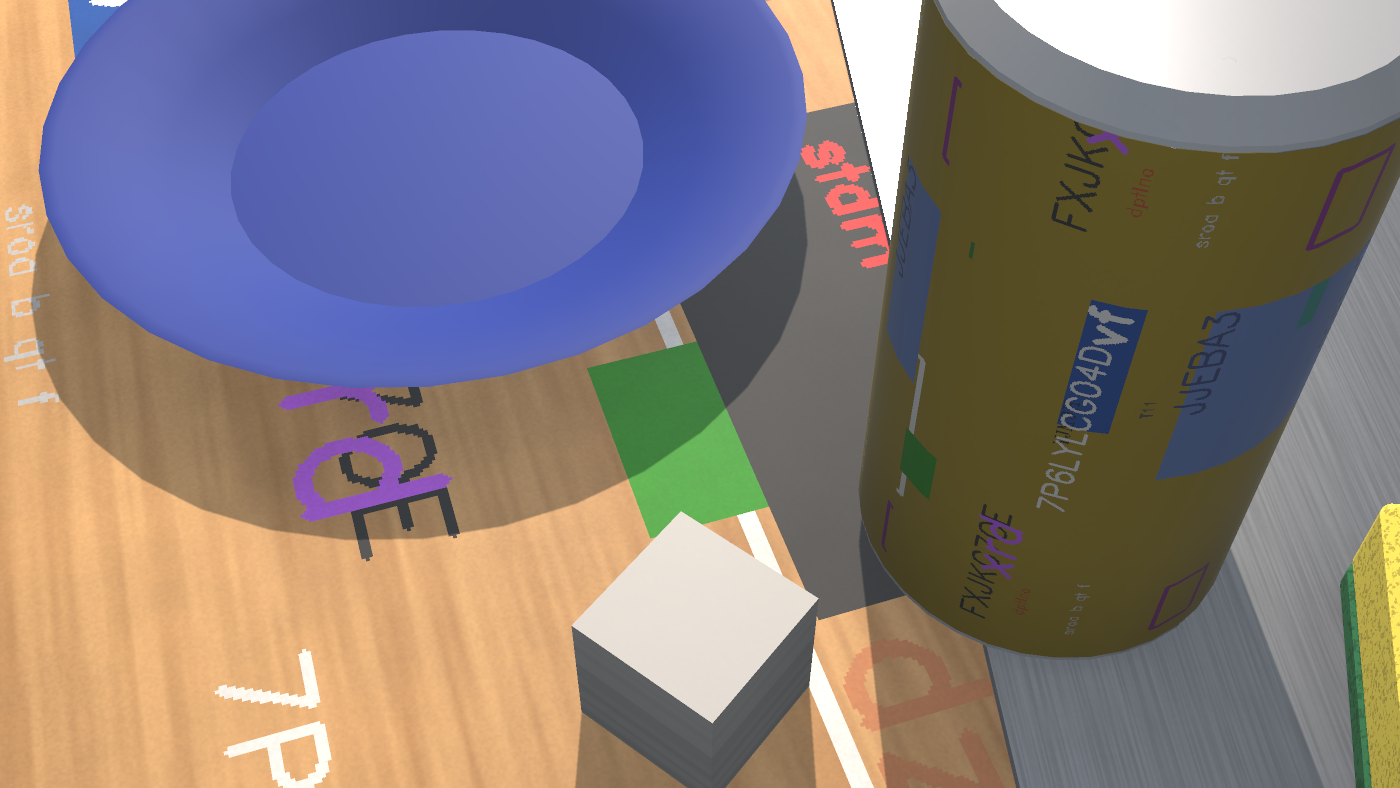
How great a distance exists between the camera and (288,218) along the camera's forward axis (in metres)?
0.34

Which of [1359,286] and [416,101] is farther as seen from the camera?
[416,101]

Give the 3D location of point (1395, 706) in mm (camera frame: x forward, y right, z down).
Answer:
(243, 107, 48)

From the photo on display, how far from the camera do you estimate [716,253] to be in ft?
1.02

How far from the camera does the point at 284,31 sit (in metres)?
0.37

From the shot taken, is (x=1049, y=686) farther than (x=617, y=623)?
Yes

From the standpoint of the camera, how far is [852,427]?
30.8 centimetres

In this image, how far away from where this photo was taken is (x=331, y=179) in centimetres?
34.7

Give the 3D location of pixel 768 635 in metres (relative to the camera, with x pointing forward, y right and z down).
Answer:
(0.246, 0.011, 0.038)

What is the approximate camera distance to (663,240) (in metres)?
0.32

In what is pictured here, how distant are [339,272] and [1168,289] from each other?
18.7 cm

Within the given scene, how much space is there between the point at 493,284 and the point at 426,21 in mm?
89

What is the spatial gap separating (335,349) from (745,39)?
121 millimetres

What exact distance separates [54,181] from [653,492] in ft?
0.46

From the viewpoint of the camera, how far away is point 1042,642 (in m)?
0.26

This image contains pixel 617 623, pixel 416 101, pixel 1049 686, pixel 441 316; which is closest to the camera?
pixel 617 623

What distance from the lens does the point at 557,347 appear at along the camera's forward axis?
294mm
